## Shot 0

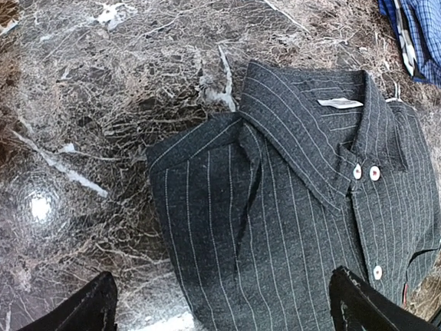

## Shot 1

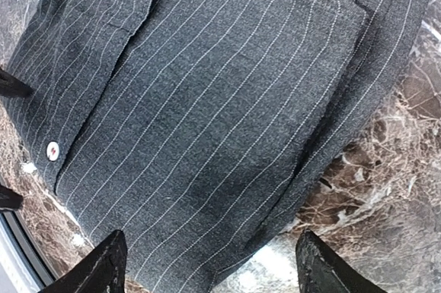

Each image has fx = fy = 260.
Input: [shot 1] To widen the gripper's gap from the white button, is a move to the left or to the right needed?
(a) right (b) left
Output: a
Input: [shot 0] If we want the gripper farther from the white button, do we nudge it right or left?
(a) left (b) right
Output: a
